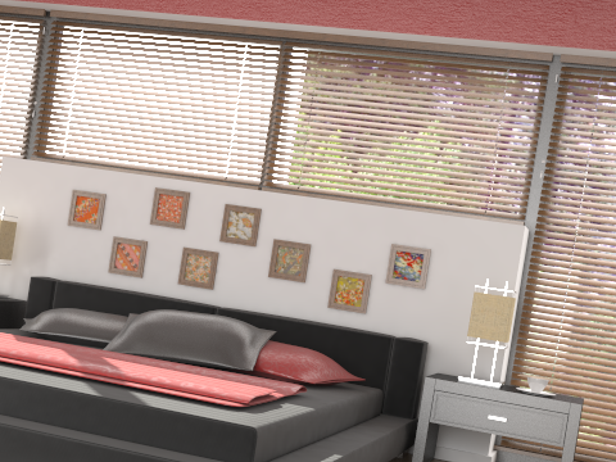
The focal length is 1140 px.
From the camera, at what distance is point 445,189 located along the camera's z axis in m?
6.07

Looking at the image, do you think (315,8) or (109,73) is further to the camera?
(109,73)

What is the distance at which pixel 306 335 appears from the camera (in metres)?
5.65

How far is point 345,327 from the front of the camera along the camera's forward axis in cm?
564

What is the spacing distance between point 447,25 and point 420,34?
5.6 inches

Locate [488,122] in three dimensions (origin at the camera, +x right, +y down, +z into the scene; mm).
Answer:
(927, -556, 5985)

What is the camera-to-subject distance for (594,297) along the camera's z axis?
5777mm

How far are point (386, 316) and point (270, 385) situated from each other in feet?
4.47

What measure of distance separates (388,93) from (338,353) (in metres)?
1.45

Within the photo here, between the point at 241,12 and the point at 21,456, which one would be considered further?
the point at 241,12

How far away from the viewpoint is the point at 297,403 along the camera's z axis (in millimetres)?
4337

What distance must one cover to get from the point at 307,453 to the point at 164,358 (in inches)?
53.5

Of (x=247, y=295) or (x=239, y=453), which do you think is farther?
(x=247, y=295)

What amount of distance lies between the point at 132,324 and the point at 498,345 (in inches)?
68.7

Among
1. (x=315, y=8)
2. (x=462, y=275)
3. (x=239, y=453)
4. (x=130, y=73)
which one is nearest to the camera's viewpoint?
(x=239, y=453)

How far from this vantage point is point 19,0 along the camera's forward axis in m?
6.52

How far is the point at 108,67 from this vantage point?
6.61 meters

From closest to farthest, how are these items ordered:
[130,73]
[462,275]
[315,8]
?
1. [462,275]
2. [315,8]
3. [130,73]

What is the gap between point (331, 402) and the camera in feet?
15.0

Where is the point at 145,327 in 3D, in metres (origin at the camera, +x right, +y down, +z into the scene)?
(-0.75, 0.45, 5.22)

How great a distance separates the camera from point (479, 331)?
5331mm

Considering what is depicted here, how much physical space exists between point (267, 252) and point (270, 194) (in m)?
0.30

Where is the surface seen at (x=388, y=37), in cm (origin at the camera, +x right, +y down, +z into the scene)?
(42, -101, 610)
